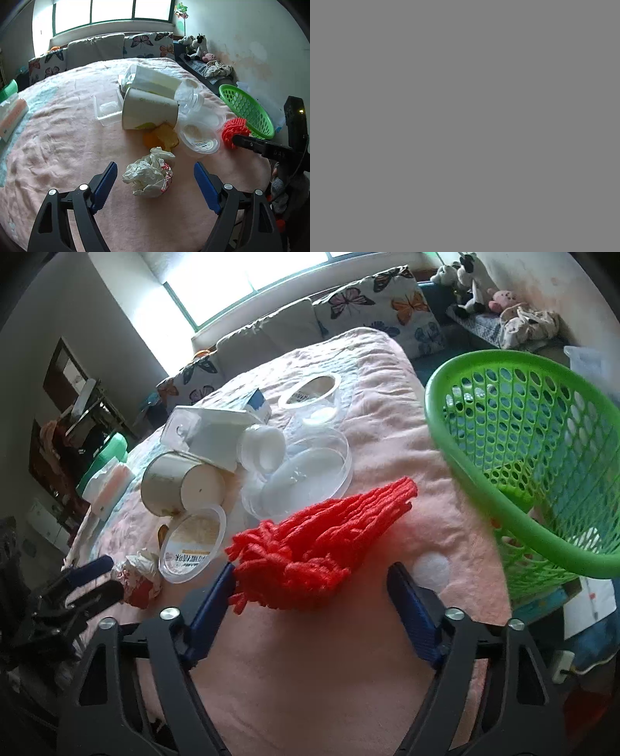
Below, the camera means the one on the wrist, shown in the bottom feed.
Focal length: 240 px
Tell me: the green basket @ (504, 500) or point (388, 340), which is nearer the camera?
The green basket @ (504, 500)
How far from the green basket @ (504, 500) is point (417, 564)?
6.3 centimeters
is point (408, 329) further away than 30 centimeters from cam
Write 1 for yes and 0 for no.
1
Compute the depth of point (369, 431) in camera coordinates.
19.3 centimeters
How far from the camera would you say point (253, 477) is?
22.9 centimeters
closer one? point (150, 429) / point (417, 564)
Point (417, 564)
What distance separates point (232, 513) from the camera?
20.9 centimeters
